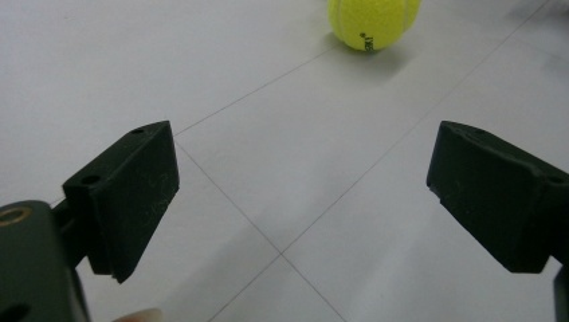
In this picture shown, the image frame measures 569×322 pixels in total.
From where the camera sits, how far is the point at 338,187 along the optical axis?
0.159 m

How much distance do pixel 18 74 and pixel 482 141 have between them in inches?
10.20

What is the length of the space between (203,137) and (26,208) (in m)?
0.112

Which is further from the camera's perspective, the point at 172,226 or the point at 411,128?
the point at 411,128

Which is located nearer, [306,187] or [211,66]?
[306,187]

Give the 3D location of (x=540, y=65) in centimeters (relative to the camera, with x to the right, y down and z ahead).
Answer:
(22.2, -8.4, 25.1)

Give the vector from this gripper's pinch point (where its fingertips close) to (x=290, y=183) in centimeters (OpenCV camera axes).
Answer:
(-0.1, 1.6, 4.9)

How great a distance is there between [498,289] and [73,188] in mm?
170

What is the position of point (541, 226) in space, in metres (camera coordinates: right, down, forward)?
(0.055, 0.014, 0.062)

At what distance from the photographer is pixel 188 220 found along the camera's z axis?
0.139 metres

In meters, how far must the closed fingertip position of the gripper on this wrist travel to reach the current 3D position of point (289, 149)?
0.063

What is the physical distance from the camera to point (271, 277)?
12.7cm

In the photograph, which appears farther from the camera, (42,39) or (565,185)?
(42,39)

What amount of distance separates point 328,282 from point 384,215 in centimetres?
4.7

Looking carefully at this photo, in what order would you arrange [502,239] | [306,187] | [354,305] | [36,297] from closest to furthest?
[36,297], [502,239], [354,305], [306,187]

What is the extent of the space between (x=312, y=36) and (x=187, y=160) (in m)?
0.155

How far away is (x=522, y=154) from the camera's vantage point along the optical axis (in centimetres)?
7.0

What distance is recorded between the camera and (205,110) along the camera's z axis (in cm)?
18.3

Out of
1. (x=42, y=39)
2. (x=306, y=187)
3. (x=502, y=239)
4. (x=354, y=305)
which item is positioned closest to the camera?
(x=502, y=239)

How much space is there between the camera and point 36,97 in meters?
0.178

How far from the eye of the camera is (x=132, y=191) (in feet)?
0.236

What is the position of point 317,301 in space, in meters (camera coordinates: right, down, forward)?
(0.014, 0.059, 0.123)

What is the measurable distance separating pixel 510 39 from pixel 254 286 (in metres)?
0.321

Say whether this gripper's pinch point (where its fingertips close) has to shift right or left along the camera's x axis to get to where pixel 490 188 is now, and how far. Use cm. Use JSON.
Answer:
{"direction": "right", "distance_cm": 4.7}

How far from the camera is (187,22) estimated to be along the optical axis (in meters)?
0.243

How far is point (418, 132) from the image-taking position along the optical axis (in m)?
0.190

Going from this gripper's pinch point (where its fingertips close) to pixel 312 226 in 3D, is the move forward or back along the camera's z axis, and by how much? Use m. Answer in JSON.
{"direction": "forward", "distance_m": 0.036}
